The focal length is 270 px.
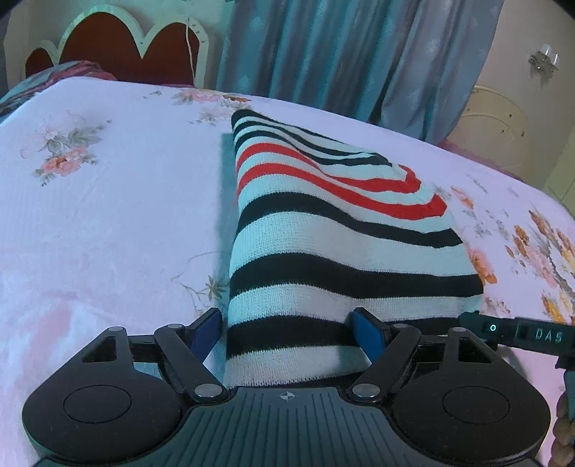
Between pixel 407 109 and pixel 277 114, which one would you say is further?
pixel 407 109

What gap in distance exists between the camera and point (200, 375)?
0.225 feet

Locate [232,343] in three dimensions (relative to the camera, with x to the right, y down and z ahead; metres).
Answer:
(-0.026, 0.044, 0.118)

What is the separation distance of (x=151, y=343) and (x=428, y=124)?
1763 millimetres

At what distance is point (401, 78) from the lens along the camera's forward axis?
3.920ft

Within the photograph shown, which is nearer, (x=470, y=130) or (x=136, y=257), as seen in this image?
(x=136, y=257)

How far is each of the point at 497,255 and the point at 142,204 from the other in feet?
1.468

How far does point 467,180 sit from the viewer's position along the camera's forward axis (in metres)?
0.470

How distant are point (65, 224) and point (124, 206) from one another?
5.9 centimetres

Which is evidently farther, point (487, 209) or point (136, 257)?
point (487, 209)

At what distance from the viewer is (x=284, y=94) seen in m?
1.318

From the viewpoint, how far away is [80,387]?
0.161 feet

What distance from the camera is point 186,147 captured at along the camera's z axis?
288 millimetres

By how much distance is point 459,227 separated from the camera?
0.322 metres

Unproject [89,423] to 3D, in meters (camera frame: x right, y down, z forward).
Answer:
(-0.045, 0.040, 0.039)

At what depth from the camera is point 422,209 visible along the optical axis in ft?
0.859

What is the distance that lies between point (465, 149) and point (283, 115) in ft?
6.082

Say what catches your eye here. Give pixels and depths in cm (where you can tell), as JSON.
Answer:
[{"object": "red scalloped headboard", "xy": [119, 47], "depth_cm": 95.6}, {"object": "dark pillow", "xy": [54, 72]}, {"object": "flowered bed sheet", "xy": [108, 216], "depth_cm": 19.1}, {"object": "knit garment", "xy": [323, 216]}]
